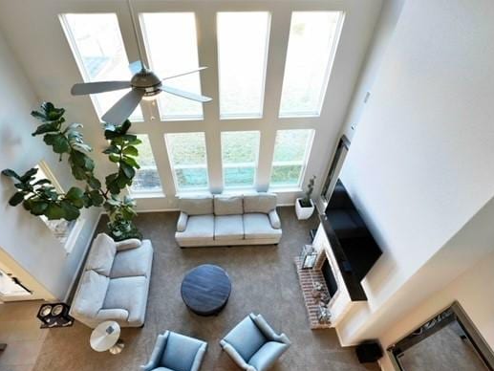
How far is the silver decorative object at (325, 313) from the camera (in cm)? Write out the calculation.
Edges: (324, 304), (324, 324)
Actual size ≈ 32.1 cm
Size in pixels = 324 - 304 = 20 px
Focal length ≈ 270 px
Depth = focal length * actual size / size in pixels = 270 * 32.1 / 20 = 433.4 cm
